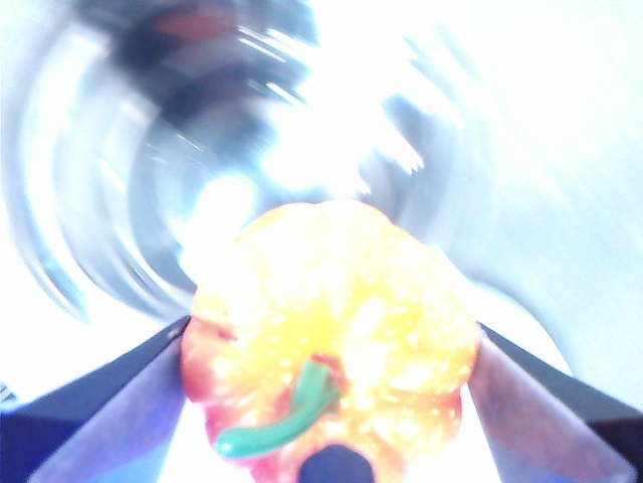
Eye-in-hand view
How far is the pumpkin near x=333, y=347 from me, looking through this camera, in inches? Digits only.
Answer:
3.6
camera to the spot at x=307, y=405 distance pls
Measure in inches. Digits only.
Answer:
3.5
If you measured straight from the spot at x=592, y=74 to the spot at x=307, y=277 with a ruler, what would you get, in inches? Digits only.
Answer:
15.6
